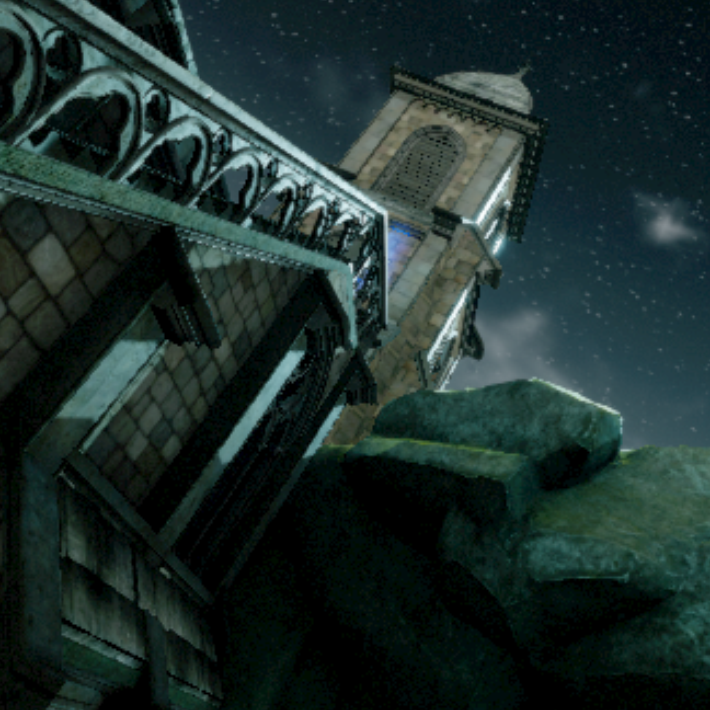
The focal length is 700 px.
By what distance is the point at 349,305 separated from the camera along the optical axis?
12440mm

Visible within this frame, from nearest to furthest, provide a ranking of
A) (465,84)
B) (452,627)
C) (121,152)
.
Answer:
(121,152), (452,627), (465,84)

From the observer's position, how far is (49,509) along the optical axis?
6171 mm

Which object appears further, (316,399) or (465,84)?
(465,84)

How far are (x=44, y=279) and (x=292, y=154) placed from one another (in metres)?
3.46

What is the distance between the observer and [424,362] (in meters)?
19.0

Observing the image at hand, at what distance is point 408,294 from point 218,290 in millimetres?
11294

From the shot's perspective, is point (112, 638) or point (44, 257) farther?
point (112, 638)

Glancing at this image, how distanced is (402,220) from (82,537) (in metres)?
15.6

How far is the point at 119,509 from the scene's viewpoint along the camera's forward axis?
25.1 ft

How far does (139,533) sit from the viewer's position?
325 inches

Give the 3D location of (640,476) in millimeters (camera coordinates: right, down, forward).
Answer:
(4209, 1787, 9775)

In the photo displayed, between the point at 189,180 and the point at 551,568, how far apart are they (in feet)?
21.0

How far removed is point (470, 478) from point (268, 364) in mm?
3267

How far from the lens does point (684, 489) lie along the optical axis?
9384mm

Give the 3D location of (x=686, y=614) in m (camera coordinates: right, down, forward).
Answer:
(4.10, 3.20, 8.05)

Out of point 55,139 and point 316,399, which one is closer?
point 55,139

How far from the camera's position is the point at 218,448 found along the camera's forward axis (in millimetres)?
9330

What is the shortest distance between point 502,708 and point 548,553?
2448 mm

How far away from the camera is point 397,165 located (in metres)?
23.4

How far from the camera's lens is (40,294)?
241 inches

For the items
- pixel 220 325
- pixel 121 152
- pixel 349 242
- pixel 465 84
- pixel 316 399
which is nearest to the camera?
pixel 121 152

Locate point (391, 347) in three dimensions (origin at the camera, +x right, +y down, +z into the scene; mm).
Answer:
(1065, -158, 18947)
